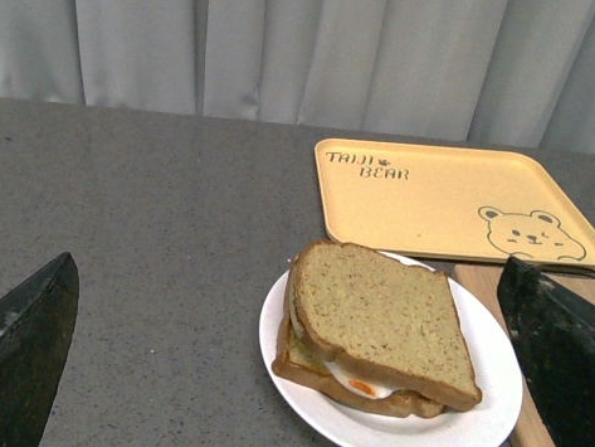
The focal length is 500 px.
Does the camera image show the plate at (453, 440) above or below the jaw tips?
below
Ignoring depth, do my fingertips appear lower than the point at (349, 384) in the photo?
no
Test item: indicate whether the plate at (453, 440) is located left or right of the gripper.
right
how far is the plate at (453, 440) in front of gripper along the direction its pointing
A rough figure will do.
~13 cm
